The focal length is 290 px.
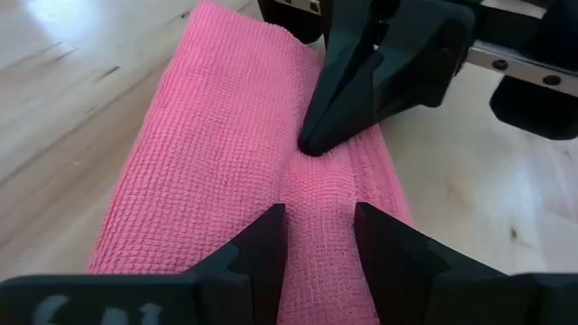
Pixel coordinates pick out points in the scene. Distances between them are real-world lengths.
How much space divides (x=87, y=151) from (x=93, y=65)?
2.35 inches

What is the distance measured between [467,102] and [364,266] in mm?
155

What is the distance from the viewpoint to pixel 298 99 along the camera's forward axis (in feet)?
0.498

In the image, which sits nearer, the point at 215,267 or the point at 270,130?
the point at 215,267

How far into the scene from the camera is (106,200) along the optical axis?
0.108 m

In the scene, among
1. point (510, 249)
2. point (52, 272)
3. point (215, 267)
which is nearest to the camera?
point (215, 267)

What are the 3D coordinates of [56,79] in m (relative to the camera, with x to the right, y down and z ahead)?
(-0.114, -0.041, 0.140)

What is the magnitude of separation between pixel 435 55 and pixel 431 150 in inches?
1.98

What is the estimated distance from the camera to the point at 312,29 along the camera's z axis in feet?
0.655

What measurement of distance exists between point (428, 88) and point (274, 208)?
0.346ft

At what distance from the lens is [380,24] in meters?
0.138

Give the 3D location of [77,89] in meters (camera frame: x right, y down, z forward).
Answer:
(-0.103, -0.036, 0.138)

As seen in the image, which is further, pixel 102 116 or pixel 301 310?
pixel 102 116

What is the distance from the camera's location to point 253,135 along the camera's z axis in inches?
4.87

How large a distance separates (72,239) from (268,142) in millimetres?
78

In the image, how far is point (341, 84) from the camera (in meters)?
0.133

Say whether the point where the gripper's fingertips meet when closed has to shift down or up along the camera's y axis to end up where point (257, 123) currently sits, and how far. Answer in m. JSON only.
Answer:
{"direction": "up", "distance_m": 0.038}

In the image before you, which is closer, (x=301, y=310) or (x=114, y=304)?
(x=114, y=304)

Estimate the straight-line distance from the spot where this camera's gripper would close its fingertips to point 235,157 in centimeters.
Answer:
3.9

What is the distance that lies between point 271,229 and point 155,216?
41 millimetres

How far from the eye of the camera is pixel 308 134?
0.131 meters

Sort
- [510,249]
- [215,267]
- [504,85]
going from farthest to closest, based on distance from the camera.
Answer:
[504,85] > [510,249] > [215,267]

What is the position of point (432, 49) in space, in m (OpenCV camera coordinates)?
(0.061, -0.051, 0.126)

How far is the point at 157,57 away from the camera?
0.538ft

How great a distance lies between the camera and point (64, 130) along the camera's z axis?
0.404 ft

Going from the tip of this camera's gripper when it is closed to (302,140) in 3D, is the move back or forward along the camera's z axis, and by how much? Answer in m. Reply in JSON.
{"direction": "forward", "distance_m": 0.022}

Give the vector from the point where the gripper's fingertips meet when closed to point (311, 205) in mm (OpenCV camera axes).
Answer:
(-3, -3, 6)
